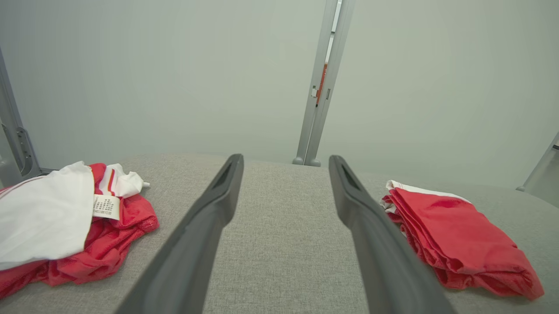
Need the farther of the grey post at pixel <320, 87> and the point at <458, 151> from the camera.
I'd go with the point at <458, 151>.
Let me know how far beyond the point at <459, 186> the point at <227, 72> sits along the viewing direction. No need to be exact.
by 16cm
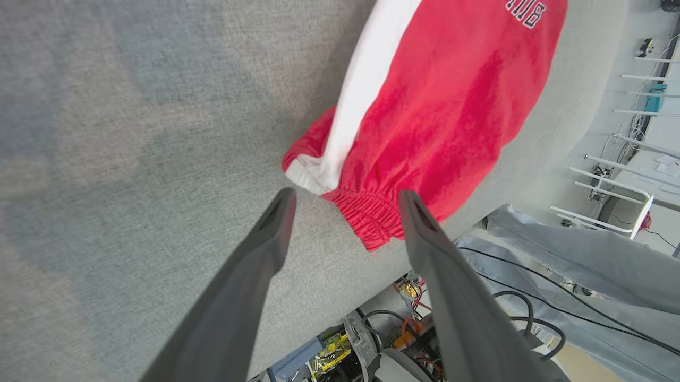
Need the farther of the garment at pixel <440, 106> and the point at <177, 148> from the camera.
I'd go with the garment at pixel <440, 106>.
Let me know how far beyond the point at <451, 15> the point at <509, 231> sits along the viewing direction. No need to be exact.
by 78cm
